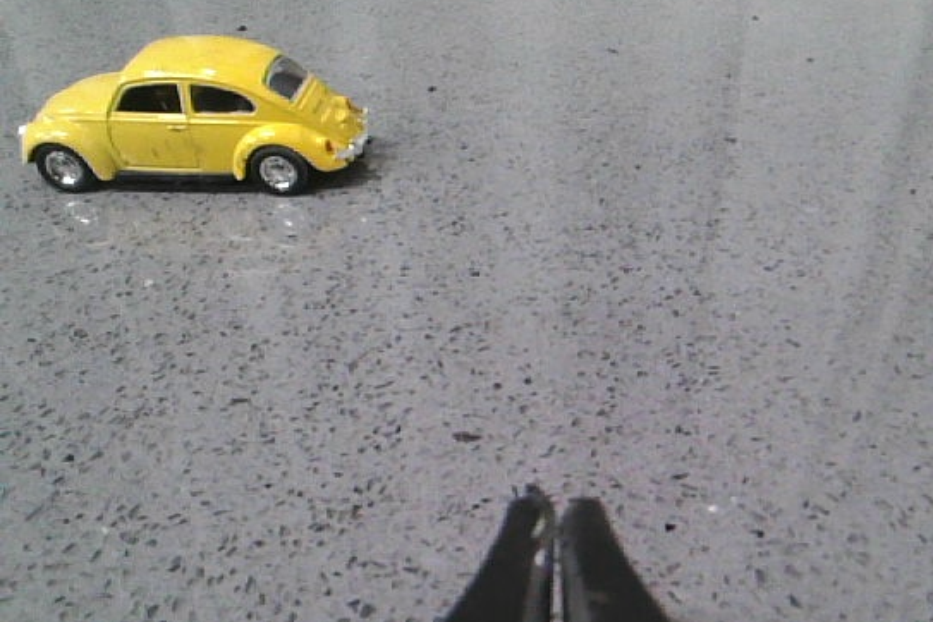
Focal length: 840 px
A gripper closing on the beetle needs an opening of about 4.7 cm.
